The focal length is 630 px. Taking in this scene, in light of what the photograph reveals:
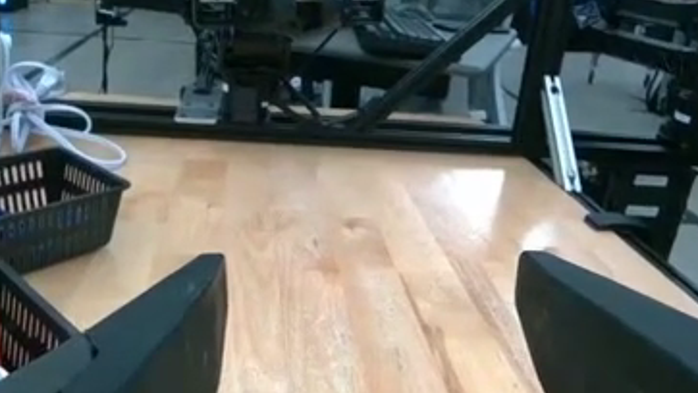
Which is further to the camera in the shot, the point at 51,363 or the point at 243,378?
the point at 243,378

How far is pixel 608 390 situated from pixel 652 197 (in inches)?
34.08

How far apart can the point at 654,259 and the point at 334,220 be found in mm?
285

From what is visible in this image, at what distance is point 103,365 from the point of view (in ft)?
0.22

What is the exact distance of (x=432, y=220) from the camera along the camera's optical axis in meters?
0.59

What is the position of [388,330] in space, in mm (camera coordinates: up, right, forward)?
(-88, 25, 422)

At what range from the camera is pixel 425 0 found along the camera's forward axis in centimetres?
184.2

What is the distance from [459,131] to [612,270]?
1.143 feet

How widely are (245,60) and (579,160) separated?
0.45 metres

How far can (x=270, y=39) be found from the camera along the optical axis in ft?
2.37

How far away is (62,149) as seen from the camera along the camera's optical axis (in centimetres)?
51.3

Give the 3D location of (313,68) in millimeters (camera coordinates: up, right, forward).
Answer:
(220, -62, 1058)

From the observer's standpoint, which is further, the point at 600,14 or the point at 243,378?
the point at 600,14

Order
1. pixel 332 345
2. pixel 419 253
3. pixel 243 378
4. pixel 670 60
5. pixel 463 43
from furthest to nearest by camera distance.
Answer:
pixel 670 60 → pixel 463 43 → pixel 419 253 → pixel 332 345 → pixel 243 378

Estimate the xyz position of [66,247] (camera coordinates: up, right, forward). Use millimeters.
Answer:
(-37, -207, 447)

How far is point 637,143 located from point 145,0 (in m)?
0.89

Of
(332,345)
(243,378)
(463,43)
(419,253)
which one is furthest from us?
(463,43)

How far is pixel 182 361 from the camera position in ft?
0.26

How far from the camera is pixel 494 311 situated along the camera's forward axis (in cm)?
46.0

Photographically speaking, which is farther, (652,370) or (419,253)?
(419,253)

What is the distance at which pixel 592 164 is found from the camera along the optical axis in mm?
836

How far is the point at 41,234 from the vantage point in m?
0.42

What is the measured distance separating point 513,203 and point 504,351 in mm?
271
